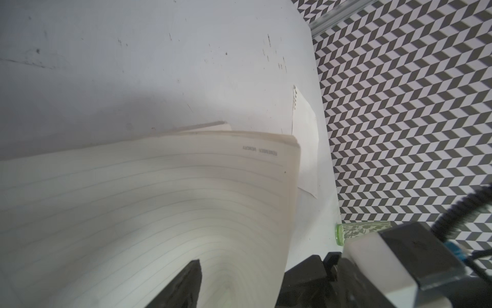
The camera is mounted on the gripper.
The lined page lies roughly 93 mm from the fingertips.
